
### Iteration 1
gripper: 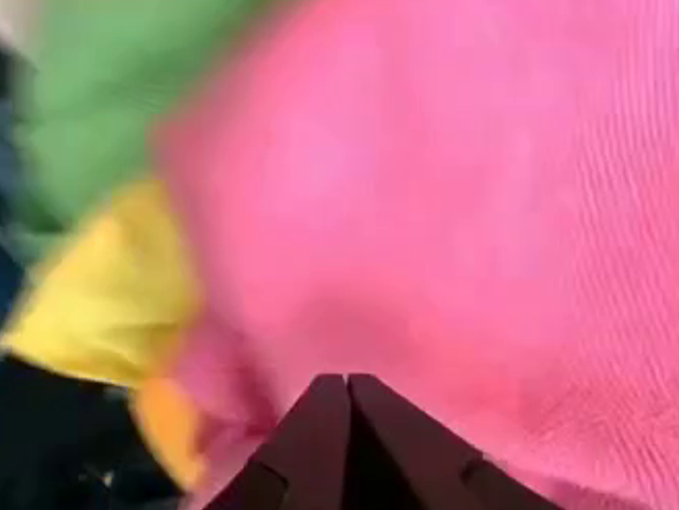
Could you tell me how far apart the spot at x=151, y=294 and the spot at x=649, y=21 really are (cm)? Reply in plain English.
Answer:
About 16.6 cm.

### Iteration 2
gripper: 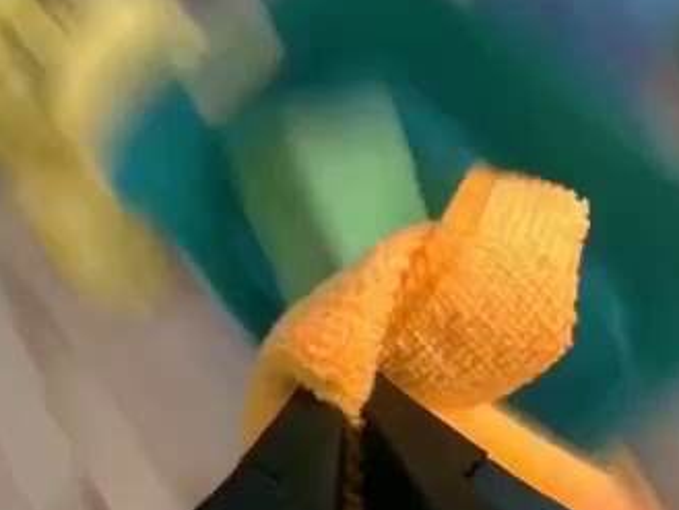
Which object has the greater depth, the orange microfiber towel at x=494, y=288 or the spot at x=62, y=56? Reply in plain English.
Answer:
The spot at x=62, y=56 lies farther out.
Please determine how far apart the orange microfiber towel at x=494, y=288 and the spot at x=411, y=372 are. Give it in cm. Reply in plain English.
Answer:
Roughly 2.3 cm.
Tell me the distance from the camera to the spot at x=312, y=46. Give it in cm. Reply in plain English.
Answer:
Estimated at 39.1 cm.

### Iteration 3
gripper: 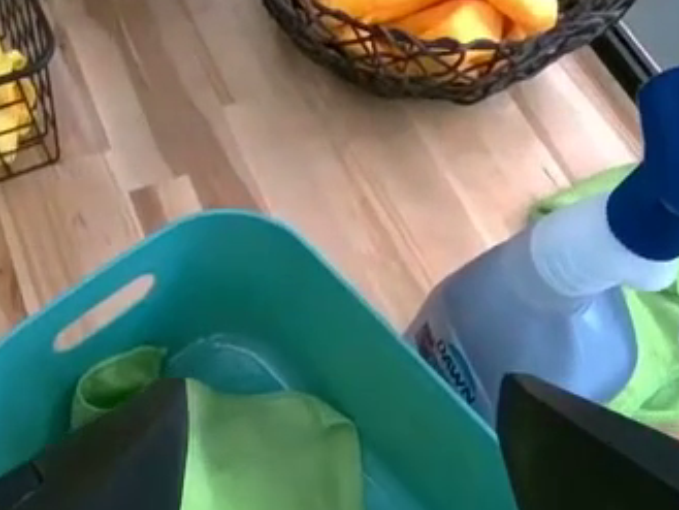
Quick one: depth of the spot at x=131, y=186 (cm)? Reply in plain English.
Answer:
That's 47.1 cm.
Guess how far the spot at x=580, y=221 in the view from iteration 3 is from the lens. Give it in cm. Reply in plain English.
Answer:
It's roughly 26.4 cm from the lens.
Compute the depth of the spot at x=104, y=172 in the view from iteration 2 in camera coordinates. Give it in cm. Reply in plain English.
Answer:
The depth is 33.1 cm.

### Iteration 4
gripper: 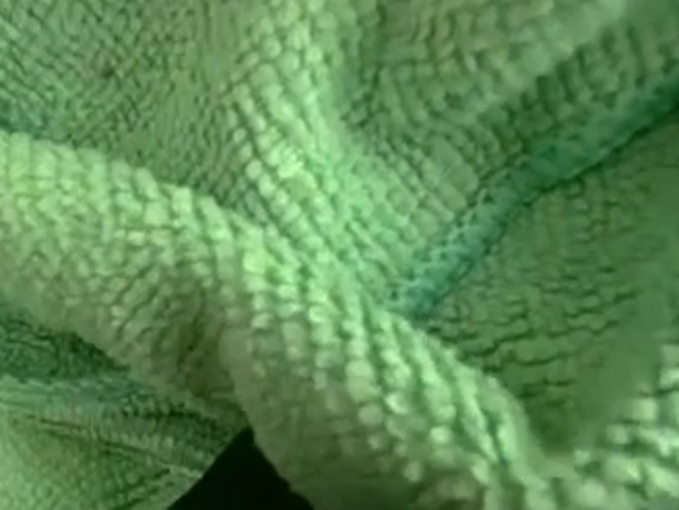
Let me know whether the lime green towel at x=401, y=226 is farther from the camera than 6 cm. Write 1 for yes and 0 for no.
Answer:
1

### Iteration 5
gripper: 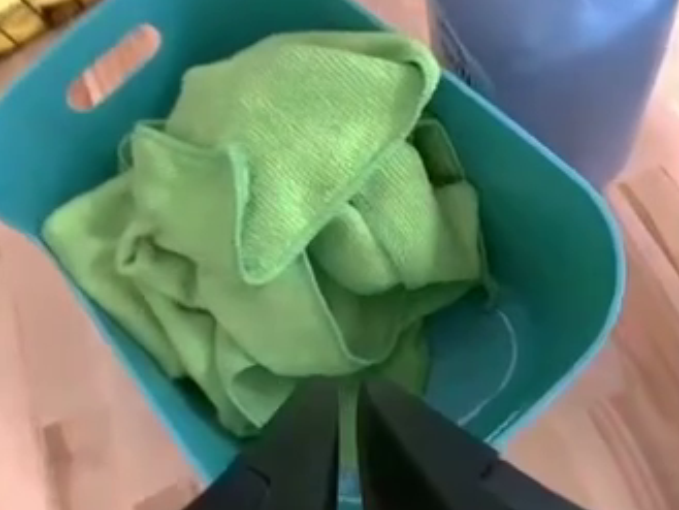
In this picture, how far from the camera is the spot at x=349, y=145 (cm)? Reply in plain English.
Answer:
About 26.5 cm.
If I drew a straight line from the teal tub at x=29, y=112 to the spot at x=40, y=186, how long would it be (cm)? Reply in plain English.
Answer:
Somewhere around 3.9 cm.
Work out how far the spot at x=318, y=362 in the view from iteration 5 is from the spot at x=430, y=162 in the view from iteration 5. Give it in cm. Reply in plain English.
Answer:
Approximately 10.2 cm.
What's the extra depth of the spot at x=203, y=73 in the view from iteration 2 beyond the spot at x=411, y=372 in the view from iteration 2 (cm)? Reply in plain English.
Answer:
Looks like 24.0 cm.
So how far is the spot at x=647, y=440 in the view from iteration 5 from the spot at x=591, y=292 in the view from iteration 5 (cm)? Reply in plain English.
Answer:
Around 11.5 cm, point to point.
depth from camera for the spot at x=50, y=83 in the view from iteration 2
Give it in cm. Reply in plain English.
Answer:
43.2 cm or so.
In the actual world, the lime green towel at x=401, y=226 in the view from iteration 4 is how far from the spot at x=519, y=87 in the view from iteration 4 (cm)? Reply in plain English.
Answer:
That's roughly 2.0 cm.
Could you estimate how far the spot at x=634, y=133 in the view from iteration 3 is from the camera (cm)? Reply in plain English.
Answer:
Depth: 56.1 cm.
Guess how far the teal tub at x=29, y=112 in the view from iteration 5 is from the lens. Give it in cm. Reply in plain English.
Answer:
About 33.4 cm from the camera.
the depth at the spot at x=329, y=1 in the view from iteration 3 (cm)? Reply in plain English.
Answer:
Close to 45.3 cm.
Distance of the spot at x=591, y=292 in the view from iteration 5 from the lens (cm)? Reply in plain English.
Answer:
I'd say 24.7 cm.
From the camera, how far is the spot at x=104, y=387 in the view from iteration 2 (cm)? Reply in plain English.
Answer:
Around 42.2 cm.
